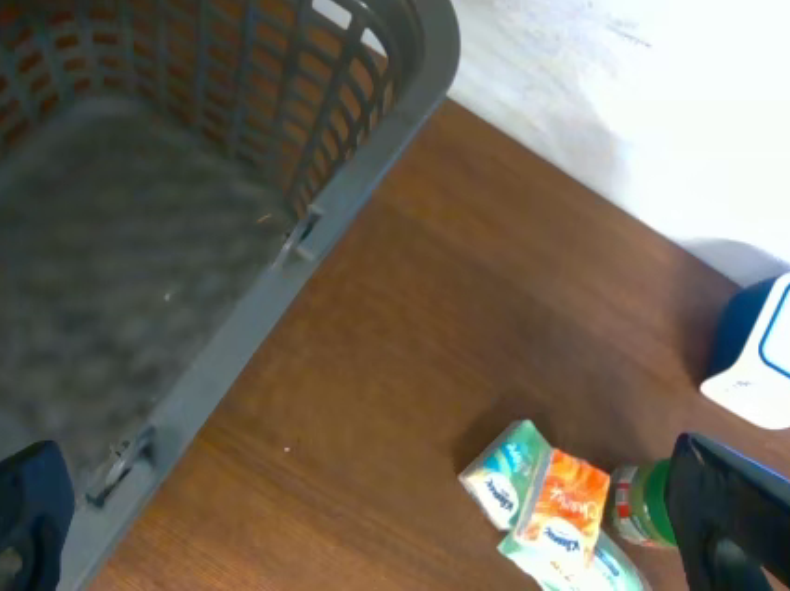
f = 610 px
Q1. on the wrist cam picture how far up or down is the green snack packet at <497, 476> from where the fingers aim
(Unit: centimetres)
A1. down by 29.0 cm

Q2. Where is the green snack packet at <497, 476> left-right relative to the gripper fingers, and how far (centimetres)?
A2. right by 9.7 cm

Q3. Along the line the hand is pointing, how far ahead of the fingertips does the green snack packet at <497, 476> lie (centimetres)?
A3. ~27.9 cm

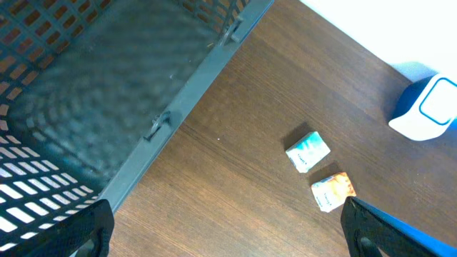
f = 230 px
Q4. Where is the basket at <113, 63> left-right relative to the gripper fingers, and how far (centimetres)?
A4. left by 21.4 cm

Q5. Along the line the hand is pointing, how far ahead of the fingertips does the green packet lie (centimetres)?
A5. ~32.5 cm

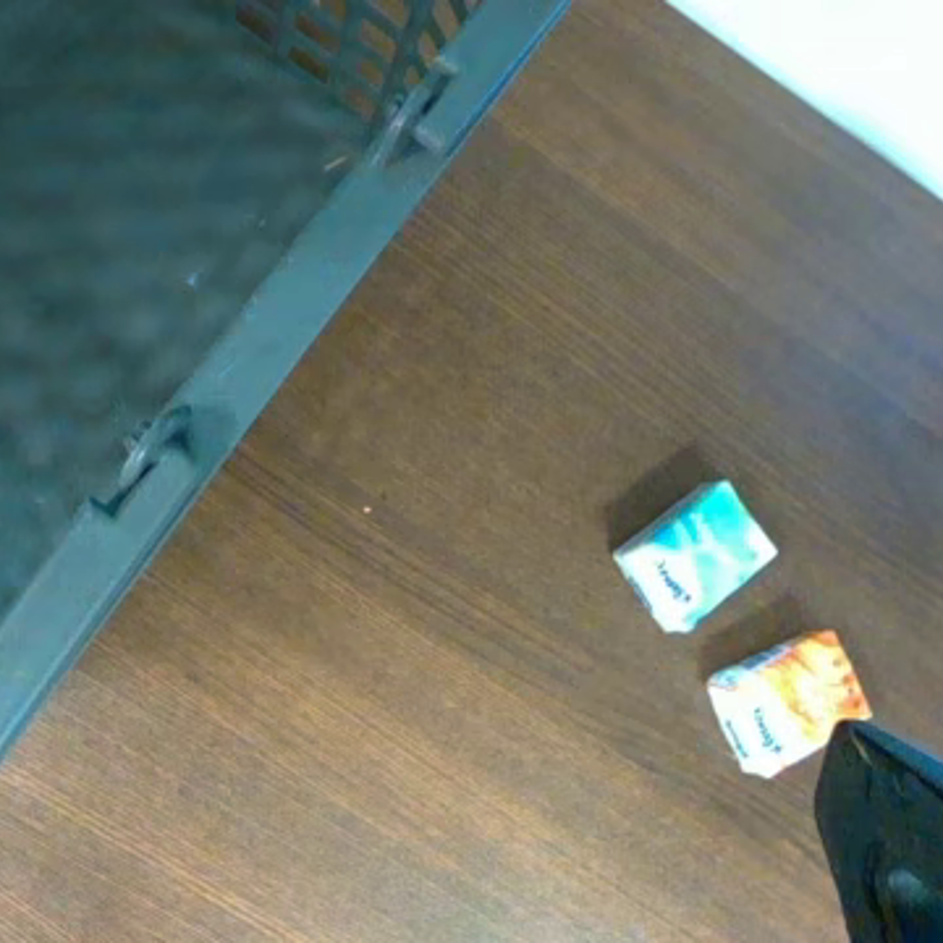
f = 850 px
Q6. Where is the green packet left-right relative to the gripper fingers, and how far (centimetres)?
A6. right by 16.0 cm

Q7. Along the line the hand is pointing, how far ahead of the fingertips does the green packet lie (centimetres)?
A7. ~32.5 cm

